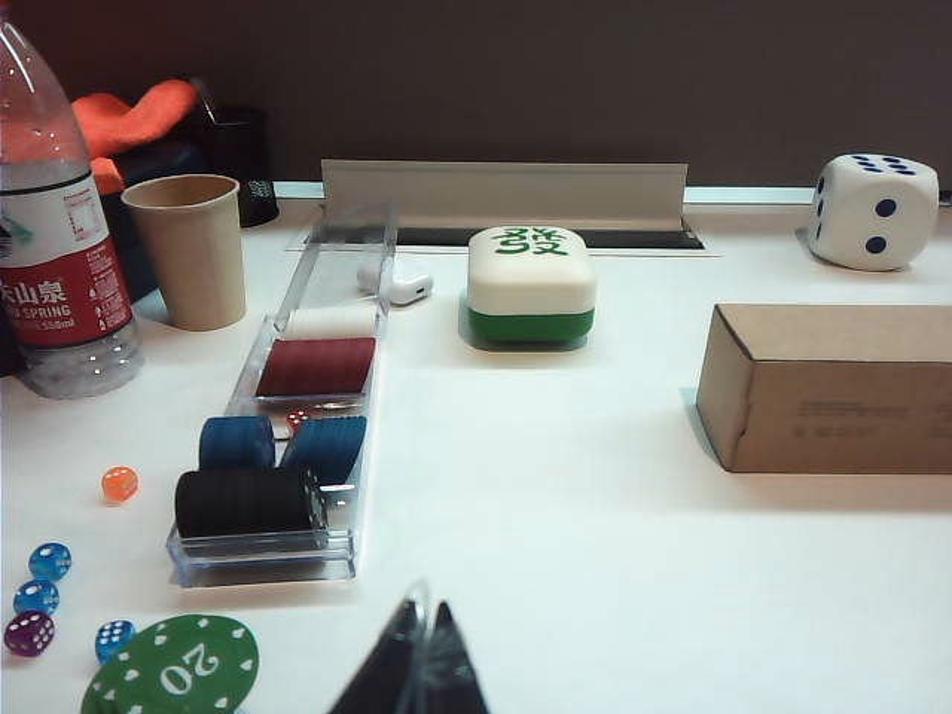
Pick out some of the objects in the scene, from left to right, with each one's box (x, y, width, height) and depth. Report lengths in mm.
plastic water bottle: [0, 0, 143, 399]; 372 mm
purple die: [4, 610, 51, 47]; 254 mm
purple die: [13, 580, 47, 34]; 268 mm
blue die: [28, 543, 43, 39]; 284 mm
green poker chip: [80, 614, 179, 100]; 190 mm
blue die: [95, 620, 40, 43]; 246 mm
orange die: [101, 466, 37, 37]; 328 mm
brown paper cup: [120, 174, 125, 156]; 431 mm
clear plastic chip tray: [167, 204, 230, 384]; 574 mm
white earbud: [357, 262, 76, 43]; 508 mm
brown cardboard box: [698, 303, 254, 170]; 326 mm
large white die: [808, 153, 131, 118]; 556 mm

